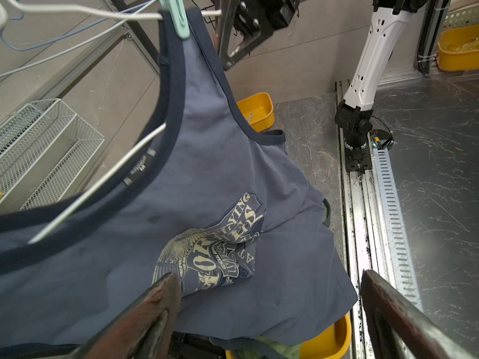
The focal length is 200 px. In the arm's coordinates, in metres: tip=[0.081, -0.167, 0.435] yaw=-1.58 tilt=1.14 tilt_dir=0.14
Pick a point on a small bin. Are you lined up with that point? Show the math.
Small bin: at (338, 337)
Spot straight below the gripper: (329, 320)
Gap right in the picture ≈ 0.007 m
Gap up in the picture ≈ -0.023 m
Picture right, in the arm's axes = (cos(yaw), sin(yaw)) = (cos(-1.58), sin(-1.58)) = (-0.009, -1.000)
Picture up, in the arm's axes = (-sin(yaw), cos(yaw)) = (1.000, -0.009)
Move = gap right * picture right + gap up * picture up = 0.007 * (-0.009, -1.000) + (-0.023) * (1.000, -0.009) = (-0.023, -0.007) m
Goal = tip + move = (0.081, -0.167) + (-0.023, -0.007) = (0.058, -0.174) m
Length of the move = sqrt((-0.023)^2 + (-0.007)^2) = 0.024 m
Lined up (within 0.02 m)? 0.024 >= 0.02, so no
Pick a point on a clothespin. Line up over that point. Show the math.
Clothespin: at (180, 18)
Spot straight below the gripper: (329, 320)
Gap right in the picture ≈ -0.068 m
Gap up in the picture ≈ 0.207 m
Picture right, in the arm's axes = (cos(yaw), sin(yaw)) = (cos(-1.58), sin(-1.58)) = (-0.009, -1.000)
Picture up, in the arm's axes = (-sin(yaw), cos(yaw)) = (1.000, -0.009)
Move = gap right * picture right + gap up * picture up = -0.068 * (-0.009, -1.000) + 0.207 * (1.000, -0.009) = (0.208, 0.066) m
Goal = tip + move = (0.081, -0.167) + (0.208, 0.066) = (0.289, -0.101) m
Length of the move = sqrt(0.208^2 + 0.066^2) = 0.218 m
Lined up before the move (within 0.02 m)? 0.218 >= 0.02, so no
